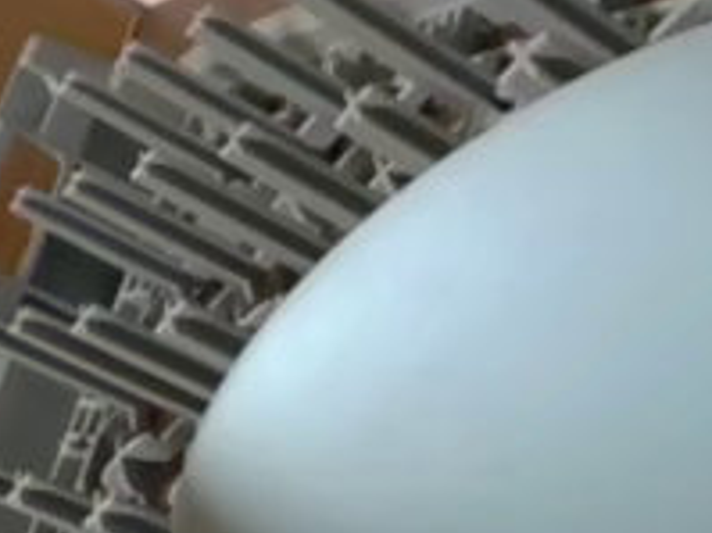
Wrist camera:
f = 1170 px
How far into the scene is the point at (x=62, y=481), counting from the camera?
483 mm
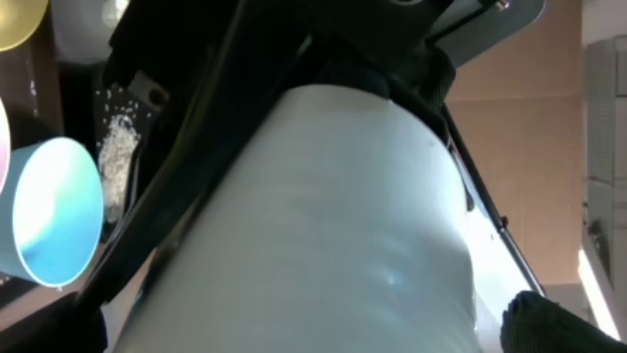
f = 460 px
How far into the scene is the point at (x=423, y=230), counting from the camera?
88 mm
